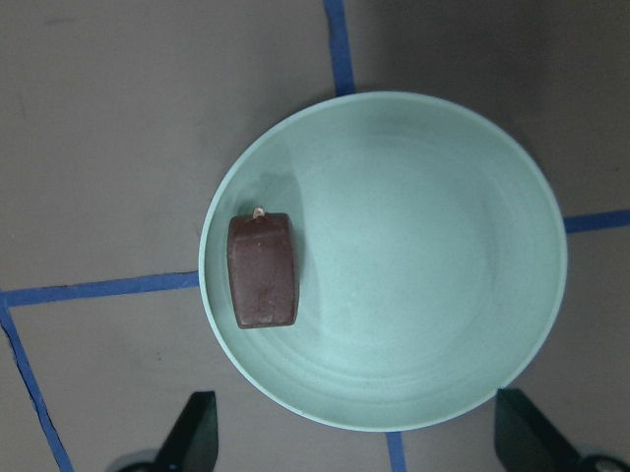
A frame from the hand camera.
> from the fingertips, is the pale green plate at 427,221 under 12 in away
Yep
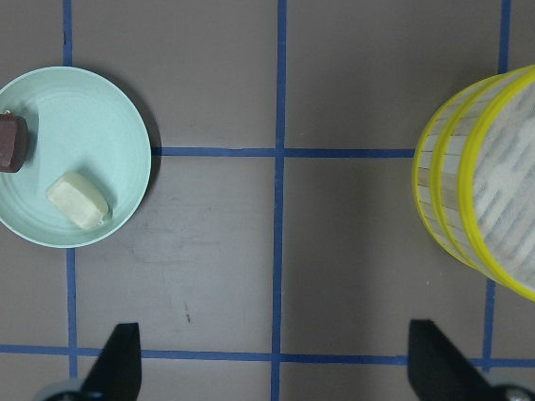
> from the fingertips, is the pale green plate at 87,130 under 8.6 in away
Nope
